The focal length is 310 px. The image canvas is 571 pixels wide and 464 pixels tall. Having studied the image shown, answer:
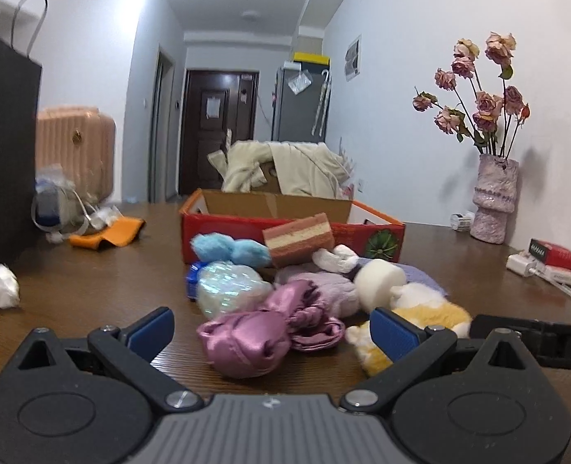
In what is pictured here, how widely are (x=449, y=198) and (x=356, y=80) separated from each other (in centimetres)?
149.3

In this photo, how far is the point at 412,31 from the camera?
48.10 inches

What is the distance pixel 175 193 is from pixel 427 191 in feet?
13.712

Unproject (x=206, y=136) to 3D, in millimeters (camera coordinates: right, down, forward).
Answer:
(-1229, -1507, 4559)

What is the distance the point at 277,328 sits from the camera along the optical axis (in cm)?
20.5

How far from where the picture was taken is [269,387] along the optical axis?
0.651ft

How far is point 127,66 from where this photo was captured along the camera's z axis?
2.237 meters

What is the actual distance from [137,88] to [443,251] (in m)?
3.036

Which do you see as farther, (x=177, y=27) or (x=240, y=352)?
(x=177, y=27)

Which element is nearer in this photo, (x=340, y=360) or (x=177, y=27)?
(x=340, y=360)

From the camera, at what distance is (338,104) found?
2.612m

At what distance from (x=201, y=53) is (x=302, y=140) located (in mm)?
2607

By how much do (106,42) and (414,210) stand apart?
2.939 metres

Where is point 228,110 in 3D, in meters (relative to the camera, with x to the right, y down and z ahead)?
(-0.886, -1.907, 4.494)

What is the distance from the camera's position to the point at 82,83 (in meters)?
2.194

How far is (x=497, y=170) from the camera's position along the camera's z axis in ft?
2.137

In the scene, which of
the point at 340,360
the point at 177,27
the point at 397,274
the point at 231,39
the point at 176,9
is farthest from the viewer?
the point at 231,39

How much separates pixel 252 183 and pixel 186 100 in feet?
12.803

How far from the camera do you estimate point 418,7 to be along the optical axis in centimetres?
111.5

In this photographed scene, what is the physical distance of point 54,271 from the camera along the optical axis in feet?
1.019

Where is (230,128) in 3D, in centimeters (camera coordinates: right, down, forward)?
(-85.7, -161.6, 457.3)

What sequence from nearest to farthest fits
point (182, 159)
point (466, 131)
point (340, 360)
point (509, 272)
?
point (340, 360)
point (509, 272)
point (466, 131)
point (182, 159)

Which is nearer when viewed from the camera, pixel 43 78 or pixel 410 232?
pixel 410 232
